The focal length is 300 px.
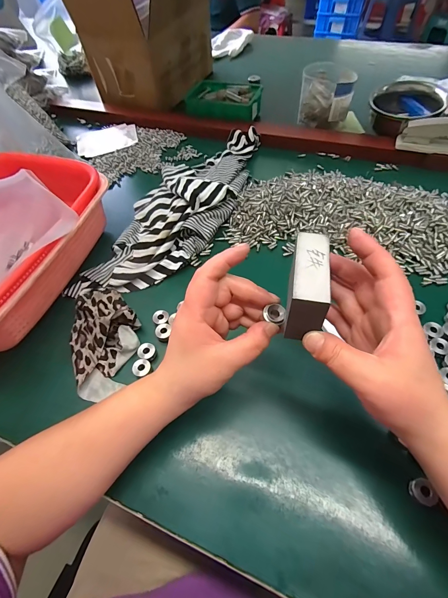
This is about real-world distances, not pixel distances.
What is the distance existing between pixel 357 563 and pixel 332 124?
2.170ft

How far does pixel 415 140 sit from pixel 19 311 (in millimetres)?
640

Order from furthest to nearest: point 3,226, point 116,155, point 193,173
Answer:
point 116,155
point 193,173
point 3,226

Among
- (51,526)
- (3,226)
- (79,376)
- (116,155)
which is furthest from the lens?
(116,155)

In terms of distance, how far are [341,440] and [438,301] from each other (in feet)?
0.668

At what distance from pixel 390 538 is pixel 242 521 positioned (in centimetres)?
11.9

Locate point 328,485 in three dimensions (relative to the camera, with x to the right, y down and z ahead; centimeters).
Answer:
(9.2, 16.4, 26.2)

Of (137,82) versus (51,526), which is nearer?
(51,526)

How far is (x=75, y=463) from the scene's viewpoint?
23.0 cm

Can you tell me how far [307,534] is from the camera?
0.797 feet

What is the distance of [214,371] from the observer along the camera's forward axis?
0.235 m

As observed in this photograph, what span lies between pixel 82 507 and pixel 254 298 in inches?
8.73

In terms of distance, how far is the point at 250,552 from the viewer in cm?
23.9

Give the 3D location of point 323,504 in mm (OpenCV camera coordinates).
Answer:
(85, 176, 254)

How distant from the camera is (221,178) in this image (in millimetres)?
484

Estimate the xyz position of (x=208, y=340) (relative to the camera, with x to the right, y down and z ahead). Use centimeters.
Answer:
(-1.2, 3.2, 23.2)

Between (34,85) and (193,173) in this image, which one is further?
(34,85)

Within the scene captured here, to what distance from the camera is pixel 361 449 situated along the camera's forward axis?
32.2 centimetres

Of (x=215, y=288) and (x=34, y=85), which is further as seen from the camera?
(x=34, y=85)

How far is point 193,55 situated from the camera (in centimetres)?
68.3

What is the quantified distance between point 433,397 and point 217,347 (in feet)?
0.486

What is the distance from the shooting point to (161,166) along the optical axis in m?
0.561

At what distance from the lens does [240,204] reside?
0.465 m
